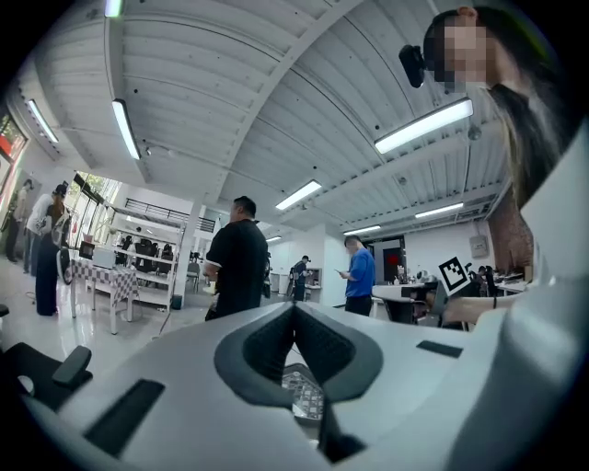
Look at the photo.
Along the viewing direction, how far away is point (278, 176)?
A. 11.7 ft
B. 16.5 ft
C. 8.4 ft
C. 8.4 ft
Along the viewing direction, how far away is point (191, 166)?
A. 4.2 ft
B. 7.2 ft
B. 7.2 ft
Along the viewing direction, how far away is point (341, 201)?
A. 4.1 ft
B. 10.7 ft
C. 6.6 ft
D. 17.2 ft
B. 10.7 ft
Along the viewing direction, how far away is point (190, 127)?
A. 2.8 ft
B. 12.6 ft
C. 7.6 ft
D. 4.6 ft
D. 4.6 ft
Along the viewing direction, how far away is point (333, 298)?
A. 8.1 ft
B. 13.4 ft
B. 13.4 ft
